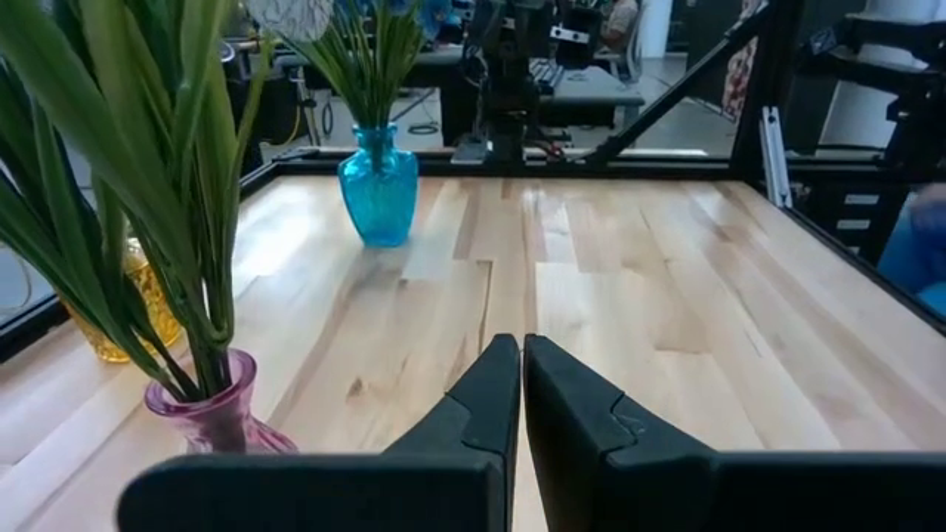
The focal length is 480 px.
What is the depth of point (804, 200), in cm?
72.1
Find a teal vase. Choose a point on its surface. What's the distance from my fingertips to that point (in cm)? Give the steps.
Where the fingertips would meet: pixel (521, 354), depth ≈ 11.0 cm
Teal vase: pixel (379, 170), depth ≈ 49.8 cm
Ahead = object depth - fingertip depth = 49.8 - 11.0 = 38.8 cm
Right of the fingertips ≈ -11.2 cm
Down from the fingertips ≈ -12.3 cm
Straight-line distance = √(ahead² + right² + down²) = √(38.8² + (-11.2)² + (-12.3)²) = 42.2 cm
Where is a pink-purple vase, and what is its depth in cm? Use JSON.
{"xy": [215, 421], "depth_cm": 16.2}
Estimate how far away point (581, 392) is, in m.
0.07
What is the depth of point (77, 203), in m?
0.13
